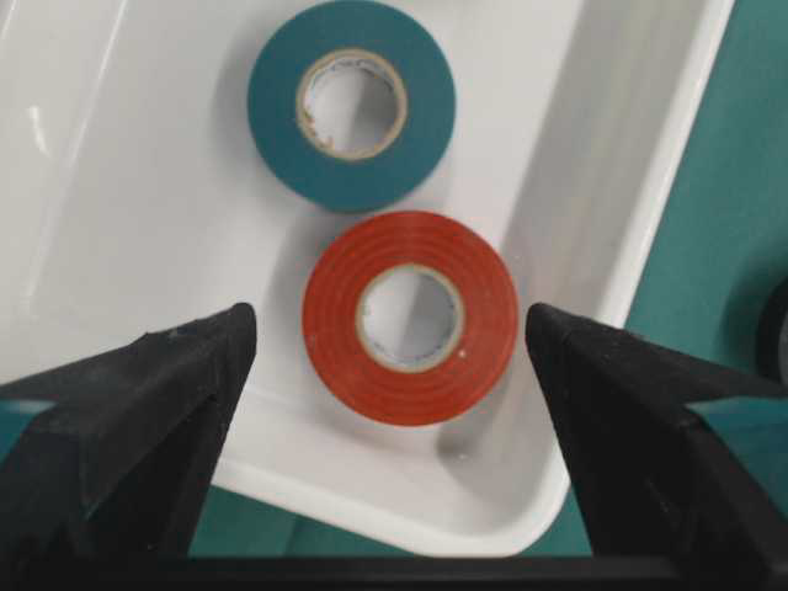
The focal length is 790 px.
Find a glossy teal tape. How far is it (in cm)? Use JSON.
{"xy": [367, 184], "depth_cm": 27.3}
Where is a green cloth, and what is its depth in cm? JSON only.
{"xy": [718, 259], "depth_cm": 29.1}
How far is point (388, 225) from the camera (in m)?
0.27
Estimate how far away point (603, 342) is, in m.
0.13
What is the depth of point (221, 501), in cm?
29.6
